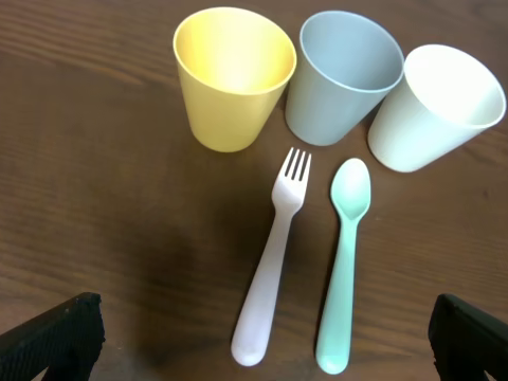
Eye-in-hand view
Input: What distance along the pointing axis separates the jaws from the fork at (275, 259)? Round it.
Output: The fork at (275, 259) lies ahead of the gripper tips, along the gripper axis, by 12 centimeters.
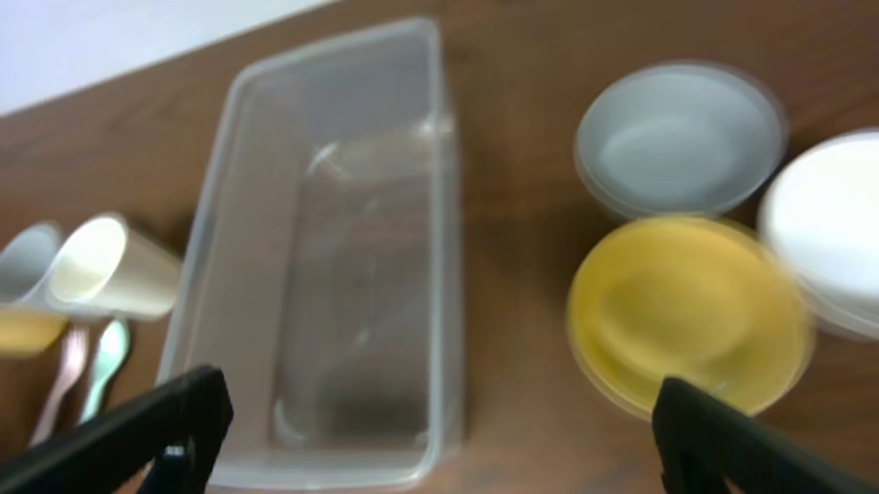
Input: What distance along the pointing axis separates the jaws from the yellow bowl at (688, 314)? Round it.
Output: The yellow bowl at (688, 314) lies ahead of the gripper tips, along the gripper axis, by 17 centimeters.
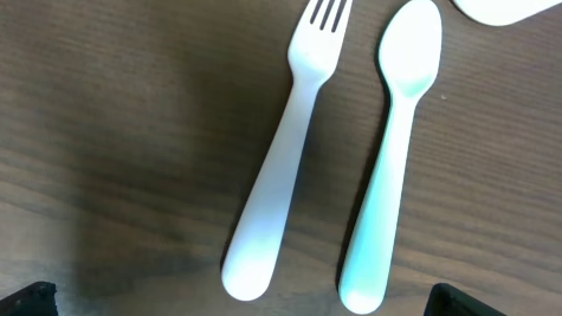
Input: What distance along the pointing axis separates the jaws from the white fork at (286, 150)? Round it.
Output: The white fork at (286, 150) lies ahead of the gripper tips, along the gripper axis, by 9 centimeters.
